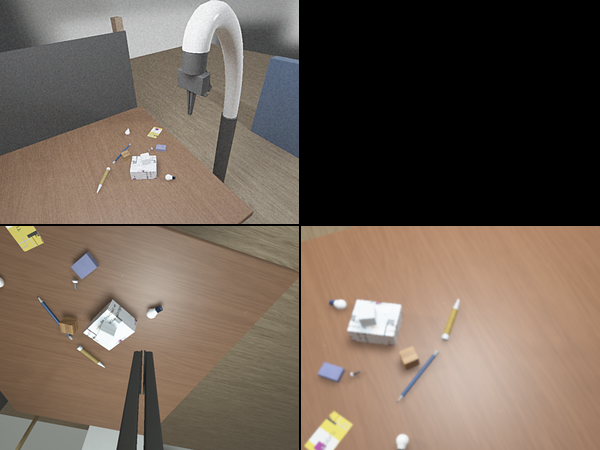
the bulb at <154, 312> distance from the box at <114, 319> = 3.7 inches
nearer of the block at <85, 265> and the pen at <52, 315> = the block
Distance (the bolt at <75, 281>, the pen at <52, 315>) = 5.4 inches
the box at <114, 319> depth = 13.6 inches
lens-to-card at <19, 227> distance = 10.8 inches
